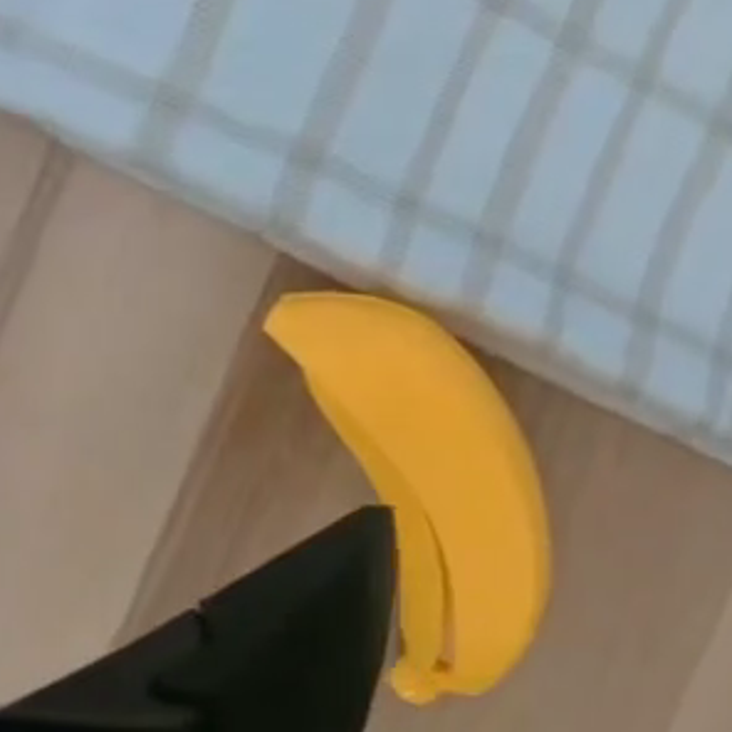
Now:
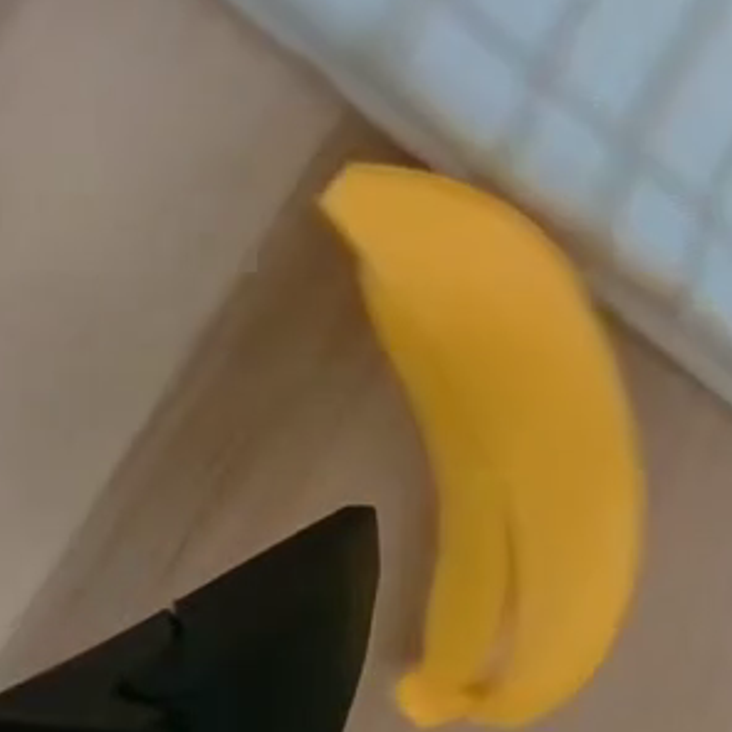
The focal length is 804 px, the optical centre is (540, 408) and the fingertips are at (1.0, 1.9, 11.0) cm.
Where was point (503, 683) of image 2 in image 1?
[456, 659]
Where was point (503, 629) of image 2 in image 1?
[446, 620]
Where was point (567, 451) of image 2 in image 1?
[473, 476]
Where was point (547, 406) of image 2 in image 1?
[450, 446]
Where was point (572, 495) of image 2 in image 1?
[485, 508]
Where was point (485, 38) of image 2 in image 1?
[360, 190]
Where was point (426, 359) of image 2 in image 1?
[359, 427]
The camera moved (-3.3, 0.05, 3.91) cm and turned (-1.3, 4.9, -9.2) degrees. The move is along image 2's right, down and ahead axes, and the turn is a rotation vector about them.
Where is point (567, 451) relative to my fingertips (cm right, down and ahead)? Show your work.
In image 1: (473, 476)
Lens distortion: small
With the camera's turn undone = (473, 476) rotated by (1.3, -4.9, 9.2) degrees = (395, 441)
Shift in x = 395 − 567 = -172 px
Pixels from centre = 395 − 540 = -145 px
Depth = (focal length × move right − pixels from centre × move ahead) ÷ shift = (804 × (-3.3) − (-145) × 3.91) ÷ (-172) = (-2653.2 − (-566.95)) ÷ (-172) = -2086.25 ÷ (-172) = 12.1 cm
Right of the camera = (x − centre x) × depth ÷ focal length = (567 − 540) × 12.1 ÷ 804 = 0.4 cm
Down from the camera = (y − centre y) × depth ÷ focal length = (451 − 408) × 12.1 ÷ 804 = 0.6 cm
Offset = (right, down, depth) − fingertips = (0.4, 0.6, 12.1) − (1.0, 1.9, 11.0) = (-0.6, -1.3, 1.1) cm
Between the fingers? no
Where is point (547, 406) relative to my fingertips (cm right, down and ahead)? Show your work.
In image 1: (450, 446)
Lens distortion: small
With the camera's turn undone = (450, 446) rotated by (1.3, -4.9, 9.2) degrees = (376, 408)
Shift in x = 376 − 547 = -171 px
Pixels from centre = 376 − 540 = -164 px
Depth = (focal length × move right − pixels from centre × move ahead) ÷ shift = (804 × (-3.3) − (-164) × 3.91) ÷ (-171) = (-2653.2 − (-641.24)) ÷ (-171) = -2011.96 ÷ (-171) = 11.8 cm
Right of the camera = (x − centre x) × depth ÷ focal length = (547 − 540) × 11.8 ÷ 804 = 0.1 cm
Down from the camera = (y − centre y) × depth ÷ focal length = (406 − 408) × 11.8 ÷ 804 = 0.0 cm
Offset = (right, down, depth) − fingertips = (0.1, 0.0, 11.8) − (1.0, 1.9, 11.0) = (-0.9, -1.9, 0.8) cm
Between the fingers? maybe
